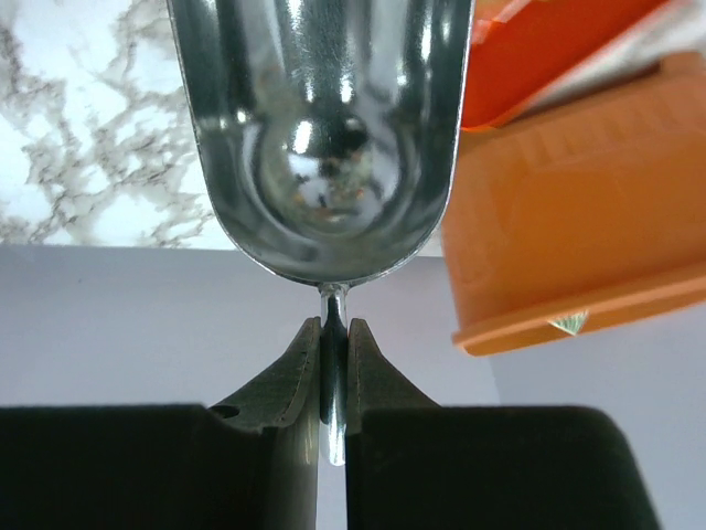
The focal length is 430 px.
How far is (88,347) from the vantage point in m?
0.445

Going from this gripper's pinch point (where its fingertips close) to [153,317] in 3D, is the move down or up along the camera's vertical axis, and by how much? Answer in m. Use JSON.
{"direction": "down", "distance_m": 0.037}

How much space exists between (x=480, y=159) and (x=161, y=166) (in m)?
0.243

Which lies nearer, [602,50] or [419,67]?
[419,67]

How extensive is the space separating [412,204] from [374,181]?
1.1 cm

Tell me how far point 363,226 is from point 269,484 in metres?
0.067

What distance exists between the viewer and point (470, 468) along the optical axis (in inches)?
1.21

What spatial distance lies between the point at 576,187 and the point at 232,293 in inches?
16.12

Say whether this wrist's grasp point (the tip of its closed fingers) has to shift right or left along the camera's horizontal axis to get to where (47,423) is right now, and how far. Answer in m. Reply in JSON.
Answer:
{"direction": "left", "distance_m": 0.018}

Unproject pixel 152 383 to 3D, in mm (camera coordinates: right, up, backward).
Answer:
(-219, -125, -464)

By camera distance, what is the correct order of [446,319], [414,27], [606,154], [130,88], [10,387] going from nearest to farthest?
1. [414,27]
2. [130,88]
3. [606,154]
4. [10,387]
5. [446,319]

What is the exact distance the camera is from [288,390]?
0.083m

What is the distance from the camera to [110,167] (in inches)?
12.26

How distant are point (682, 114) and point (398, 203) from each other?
0.300 meters

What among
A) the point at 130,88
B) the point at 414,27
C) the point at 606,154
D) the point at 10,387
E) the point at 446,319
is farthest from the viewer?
the point at 446,319

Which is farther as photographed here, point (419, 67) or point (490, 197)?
point (490, 197)

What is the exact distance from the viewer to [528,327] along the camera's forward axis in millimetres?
293

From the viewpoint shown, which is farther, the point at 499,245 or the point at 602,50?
the point at 499,245

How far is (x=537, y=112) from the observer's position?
354 millimetres

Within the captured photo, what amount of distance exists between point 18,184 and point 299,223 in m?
0.310

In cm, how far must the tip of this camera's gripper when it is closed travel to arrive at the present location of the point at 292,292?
45.9

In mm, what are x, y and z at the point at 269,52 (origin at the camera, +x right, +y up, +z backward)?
(-18, 44, -88)

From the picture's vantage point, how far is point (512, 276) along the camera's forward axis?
303 millimetres

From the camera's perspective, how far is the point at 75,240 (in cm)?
40.2

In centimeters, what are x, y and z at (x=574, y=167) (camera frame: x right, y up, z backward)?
(15.5, 7.1, -30.6)

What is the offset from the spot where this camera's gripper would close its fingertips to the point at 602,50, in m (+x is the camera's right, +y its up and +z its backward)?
(0.126, 0.125, -0.060)

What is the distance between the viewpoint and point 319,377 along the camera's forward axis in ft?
0.297
